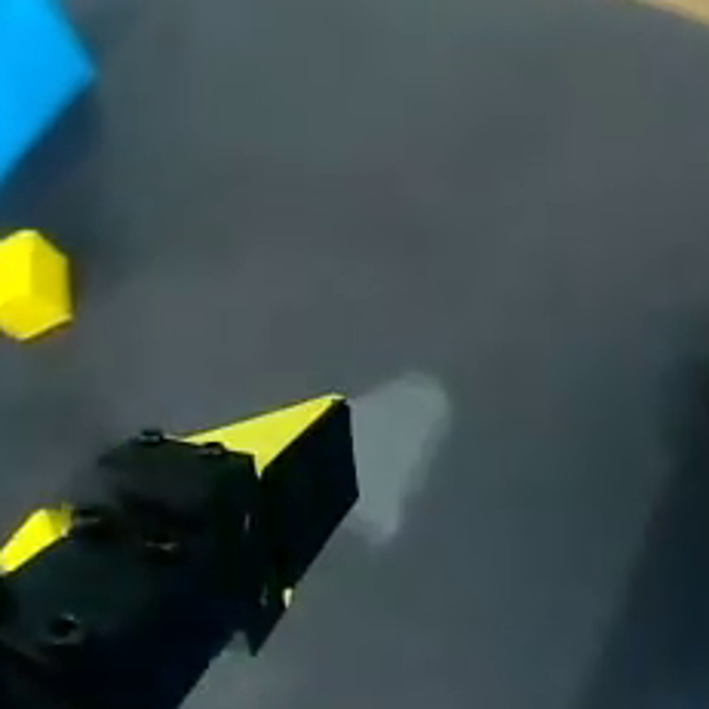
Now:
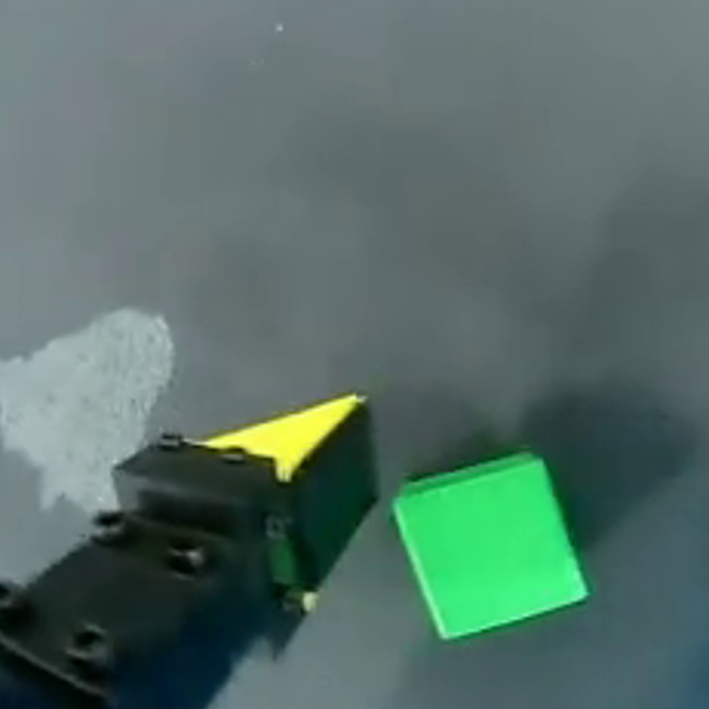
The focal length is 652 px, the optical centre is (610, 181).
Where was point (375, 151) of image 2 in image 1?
[592, 275]
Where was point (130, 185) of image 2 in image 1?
[410, 303]
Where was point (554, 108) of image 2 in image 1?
[705, 241]
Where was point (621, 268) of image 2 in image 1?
out of view
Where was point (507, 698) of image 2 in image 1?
[703, 635]
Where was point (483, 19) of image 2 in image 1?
[650, 183]
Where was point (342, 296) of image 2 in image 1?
[581, 369]
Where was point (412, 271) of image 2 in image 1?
[627, 350]
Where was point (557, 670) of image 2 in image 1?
out of view
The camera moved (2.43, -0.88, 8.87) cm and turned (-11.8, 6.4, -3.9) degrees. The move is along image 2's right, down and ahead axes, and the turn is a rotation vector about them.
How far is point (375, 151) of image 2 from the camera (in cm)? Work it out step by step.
Match in image 1: (592, 275)
Lens distortion: too large to triangulate
Depth by eye ≈ 15.6 cm
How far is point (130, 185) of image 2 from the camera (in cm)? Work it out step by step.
Match in image 1: (410, 303)
Lens distortion: too large to triangulate
Depth by eye ≈ 13.5 cm
